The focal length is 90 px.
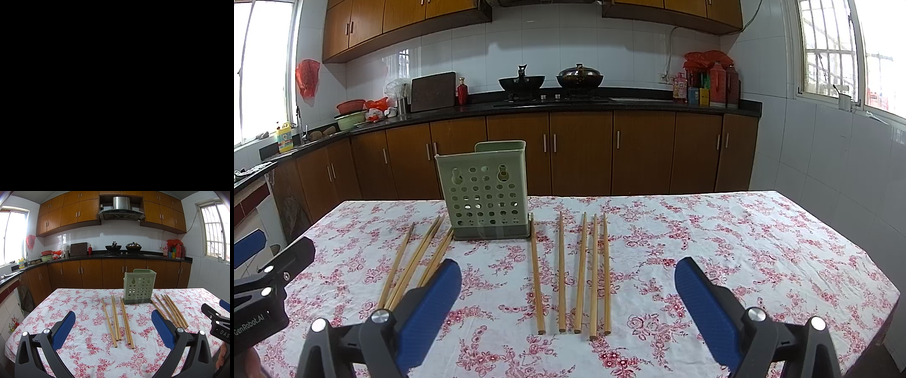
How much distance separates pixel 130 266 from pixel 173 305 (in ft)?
3.972

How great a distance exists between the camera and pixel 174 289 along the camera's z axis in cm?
54.2

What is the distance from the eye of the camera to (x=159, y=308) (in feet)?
1.165

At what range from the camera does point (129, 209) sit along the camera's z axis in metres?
1.346

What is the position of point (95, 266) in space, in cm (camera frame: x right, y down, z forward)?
(-32.6, -29.8, 149.1)

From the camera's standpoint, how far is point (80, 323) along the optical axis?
27.4cm

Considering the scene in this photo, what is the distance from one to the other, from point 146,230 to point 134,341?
2.217m

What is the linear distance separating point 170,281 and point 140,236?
119.1 cm

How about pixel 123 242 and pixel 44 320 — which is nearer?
pixel 44 320

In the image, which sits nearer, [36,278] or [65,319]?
[65,319]

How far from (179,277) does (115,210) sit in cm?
182.7

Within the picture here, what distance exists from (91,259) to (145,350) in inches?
57.79

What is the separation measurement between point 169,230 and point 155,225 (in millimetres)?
487

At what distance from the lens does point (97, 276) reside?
61.10 inches

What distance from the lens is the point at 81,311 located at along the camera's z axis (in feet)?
1.096

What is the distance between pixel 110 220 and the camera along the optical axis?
5.571ft

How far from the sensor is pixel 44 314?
0.911 ft

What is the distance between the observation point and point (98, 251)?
192.2 cm

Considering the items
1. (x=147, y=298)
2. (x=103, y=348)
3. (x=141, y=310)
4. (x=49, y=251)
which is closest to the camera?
(x=103, y=348)

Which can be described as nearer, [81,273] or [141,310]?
[141,310]

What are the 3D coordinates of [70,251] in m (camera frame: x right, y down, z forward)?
(-1.008, -0.763, 1.836)

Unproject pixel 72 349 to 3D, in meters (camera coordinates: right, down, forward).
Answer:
(-0.110, 0.169, 0.174)

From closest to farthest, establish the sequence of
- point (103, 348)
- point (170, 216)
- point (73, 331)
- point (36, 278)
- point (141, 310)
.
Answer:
point (103, 348) → point (73, 331) → point (141, 310) → point (36, 278) → point (170, 216)
